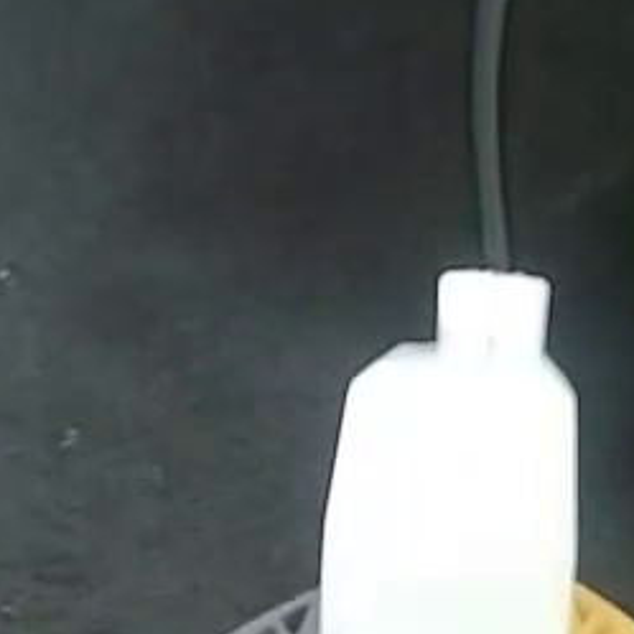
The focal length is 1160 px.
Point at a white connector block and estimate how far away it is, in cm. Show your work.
Position in the image: (449, 528)
Edges: (323, 594), (572, 605)
Size in the image = sqrt((572 - 323)^2 + (605 - 594)^2) = 249 px
Physical size ≈ 2.1 cm
Distance from the camera = focal length * physical size / size in the image = 1160 * 2.1 / 249 = 9.8 cm
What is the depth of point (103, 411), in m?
0.151
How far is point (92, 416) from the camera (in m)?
0.152
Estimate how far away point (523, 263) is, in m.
0.142
